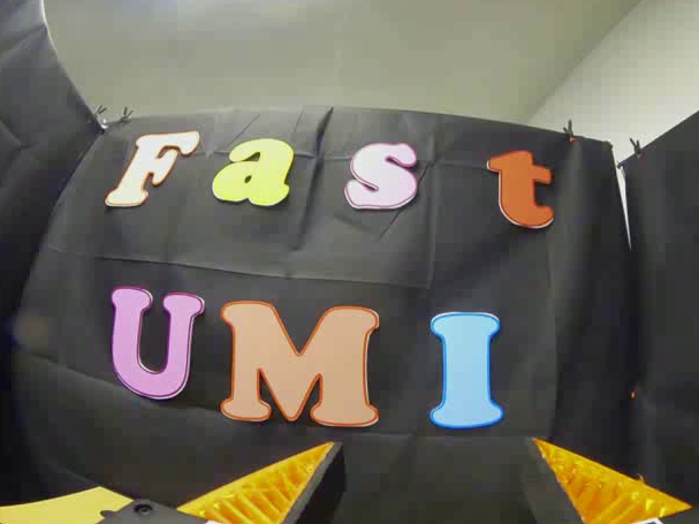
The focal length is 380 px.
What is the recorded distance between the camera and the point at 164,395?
2.664 ft

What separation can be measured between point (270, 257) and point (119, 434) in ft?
2.254

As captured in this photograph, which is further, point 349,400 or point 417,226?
point 417,226

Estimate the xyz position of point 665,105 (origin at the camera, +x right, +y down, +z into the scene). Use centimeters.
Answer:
(140.9, -93.5, 120.1)

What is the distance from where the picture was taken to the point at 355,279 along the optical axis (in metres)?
0.970

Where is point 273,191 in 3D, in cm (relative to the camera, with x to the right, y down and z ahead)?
(-22.8, -23.7, 109.7)

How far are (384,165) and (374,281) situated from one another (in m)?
0.445

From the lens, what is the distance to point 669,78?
3.816ft

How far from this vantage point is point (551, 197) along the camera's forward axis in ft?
3.793

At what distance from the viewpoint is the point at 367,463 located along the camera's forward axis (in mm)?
761

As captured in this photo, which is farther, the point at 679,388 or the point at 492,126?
the point at 492,126

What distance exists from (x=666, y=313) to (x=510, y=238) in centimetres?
57.6

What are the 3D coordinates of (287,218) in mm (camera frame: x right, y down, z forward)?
(-176, -142, 1057)

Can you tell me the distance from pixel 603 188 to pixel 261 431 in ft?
4.728

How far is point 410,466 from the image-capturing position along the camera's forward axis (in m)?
0.754

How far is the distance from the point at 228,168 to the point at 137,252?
39.9 centimetres

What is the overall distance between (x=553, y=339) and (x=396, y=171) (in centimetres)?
73.6

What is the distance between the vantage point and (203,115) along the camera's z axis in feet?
4.269

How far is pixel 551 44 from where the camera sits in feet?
6.820

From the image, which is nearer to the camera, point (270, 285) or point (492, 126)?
point (270, 285)

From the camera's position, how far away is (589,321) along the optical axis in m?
0.943
